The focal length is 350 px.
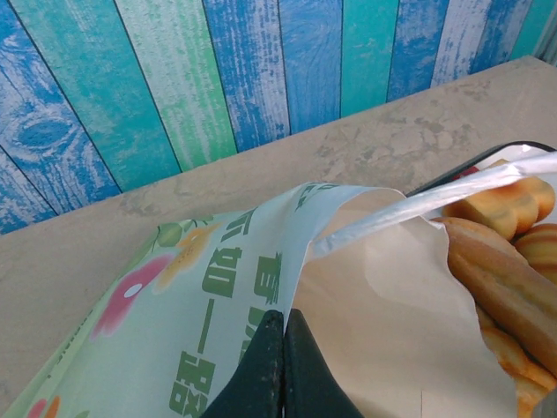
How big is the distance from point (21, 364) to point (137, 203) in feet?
0.744

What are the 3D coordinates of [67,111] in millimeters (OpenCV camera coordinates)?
(-262, -121, 425)

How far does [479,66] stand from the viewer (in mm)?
649

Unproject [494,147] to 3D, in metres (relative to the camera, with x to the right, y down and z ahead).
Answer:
(0.313, -0.089, 0.492)

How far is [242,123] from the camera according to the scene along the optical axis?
20.98 inches

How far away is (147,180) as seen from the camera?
1.740 ft

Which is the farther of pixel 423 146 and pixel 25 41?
pixel 423 146

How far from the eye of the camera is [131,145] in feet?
1.590

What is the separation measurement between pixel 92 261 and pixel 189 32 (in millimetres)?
309

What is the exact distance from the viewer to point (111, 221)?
47.2cm

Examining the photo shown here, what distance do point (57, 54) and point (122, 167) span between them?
6.53 inches

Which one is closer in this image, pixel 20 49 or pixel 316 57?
pixel 20 49

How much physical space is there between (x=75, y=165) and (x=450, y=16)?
2.033 feet

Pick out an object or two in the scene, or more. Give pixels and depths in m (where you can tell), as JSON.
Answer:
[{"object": "white handle strap", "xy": [438, 202]}, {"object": "fake bread", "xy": [500, 279], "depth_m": 0.308}]

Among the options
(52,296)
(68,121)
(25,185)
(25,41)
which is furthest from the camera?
(25,185)

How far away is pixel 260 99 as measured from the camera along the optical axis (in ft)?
1.698

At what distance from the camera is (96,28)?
381mm

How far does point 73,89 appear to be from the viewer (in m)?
0.411
